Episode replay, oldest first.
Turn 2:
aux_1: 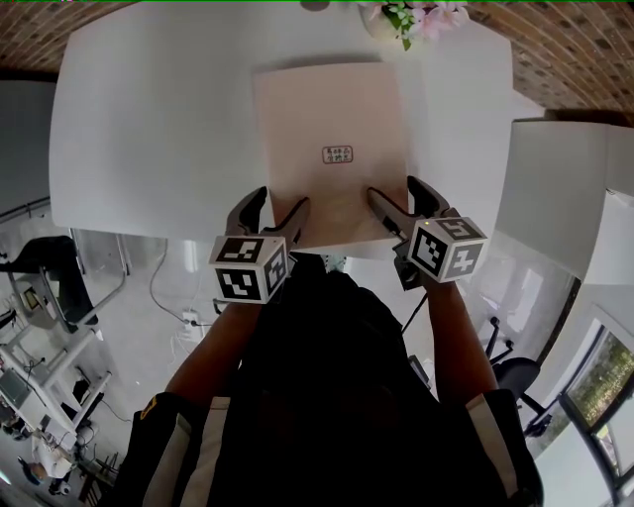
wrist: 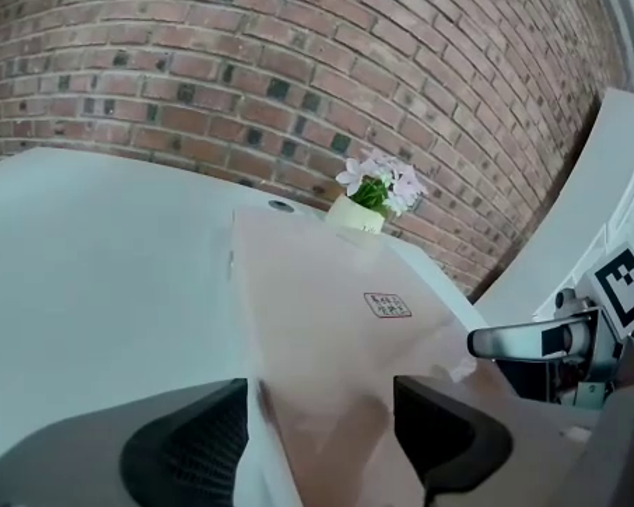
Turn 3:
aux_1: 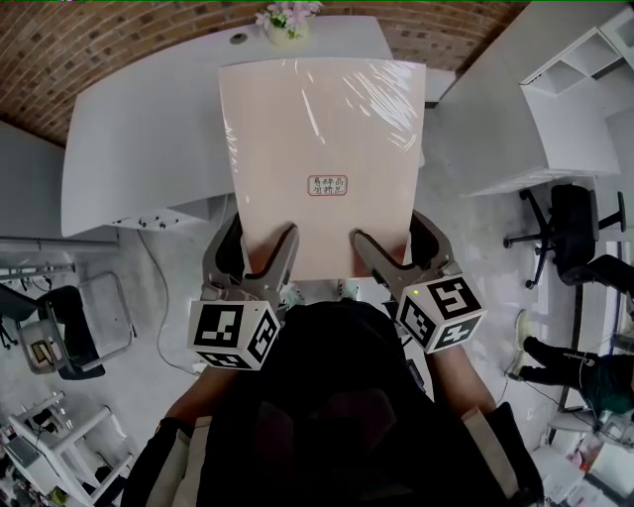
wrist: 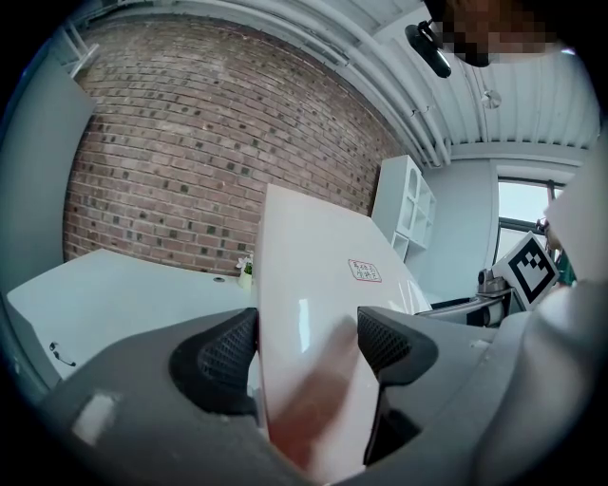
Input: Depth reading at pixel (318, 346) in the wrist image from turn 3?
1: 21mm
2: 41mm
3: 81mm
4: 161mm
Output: 3: 81mm
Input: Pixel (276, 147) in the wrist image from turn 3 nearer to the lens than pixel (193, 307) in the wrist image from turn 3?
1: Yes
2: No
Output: 2: No
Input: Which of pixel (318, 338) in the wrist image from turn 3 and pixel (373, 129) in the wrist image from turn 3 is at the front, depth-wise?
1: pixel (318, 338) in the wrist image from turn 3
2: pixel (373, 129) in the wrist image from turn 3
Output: 1: pixel (318, 338) in the wrist image from turn 3
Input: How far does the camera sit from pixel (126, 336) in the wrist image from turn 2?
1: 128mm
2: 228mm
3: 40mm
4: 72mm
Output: 1: 128mm
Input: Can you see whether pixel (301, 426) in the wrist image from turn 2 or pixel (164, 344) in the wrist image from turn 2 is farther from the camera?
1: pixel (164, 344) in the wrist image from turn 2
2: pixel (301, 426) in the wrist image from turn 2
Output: 1: pixel (164, 344) in the wrist image from turn 2
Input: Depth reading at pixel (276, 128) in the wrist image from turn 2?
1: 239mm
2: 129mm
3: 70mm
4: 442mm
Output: 4: 442mm
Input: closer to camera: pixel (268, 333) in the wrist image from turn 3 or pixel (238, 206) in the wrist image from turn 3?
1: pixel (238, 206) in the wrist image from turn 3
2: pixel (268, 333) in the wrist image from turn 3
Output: 2: pixel (268, 333) in the wrist image from turn 3
